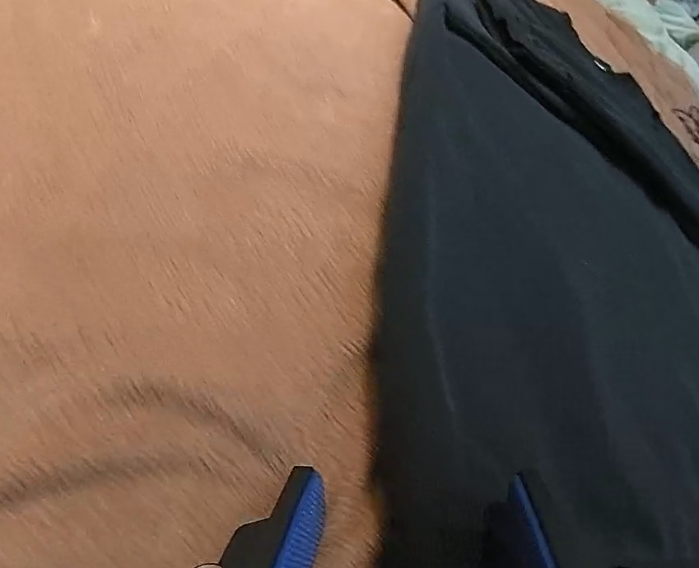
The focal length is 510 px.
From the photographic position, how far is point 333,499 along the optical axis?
0.12m

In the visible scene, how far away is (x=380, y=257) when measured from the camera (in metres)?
0.16

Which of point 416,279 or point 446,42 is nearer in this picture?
point 416,279

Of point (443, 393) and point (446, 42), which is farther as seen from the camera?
point (446, 42)

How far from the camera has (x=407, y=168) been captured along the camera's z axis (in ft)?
0.62

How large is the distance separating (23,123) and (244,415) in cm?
10.8

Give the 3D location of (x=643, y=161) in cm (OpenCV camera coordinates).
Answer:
(24.8, -11.4, 37.5)

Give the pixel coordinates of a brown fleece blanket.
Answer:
(79, 190)

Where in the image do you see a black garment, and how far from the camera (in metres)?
(573, 273), 0.222 metres

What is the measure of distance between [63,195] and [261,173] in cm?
6.3

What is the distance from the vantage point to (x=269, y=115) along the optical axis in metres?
0.18

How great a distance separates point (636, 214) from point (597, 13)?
700 mm

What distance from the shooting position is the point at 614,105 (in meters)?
0.48

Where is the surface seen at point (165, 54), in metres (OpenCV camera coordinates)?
(-0.069, -0.085, 0.165)

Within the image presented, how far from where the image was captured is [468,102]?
0.25 metres

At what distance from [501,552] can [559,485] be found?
1.58 inches

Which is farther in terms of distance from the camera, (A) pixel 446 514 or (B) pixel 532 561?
(A) pixel 446 514

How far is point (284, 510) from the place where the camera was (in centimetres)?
9.3

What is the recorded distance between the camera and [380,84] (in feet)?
0.74
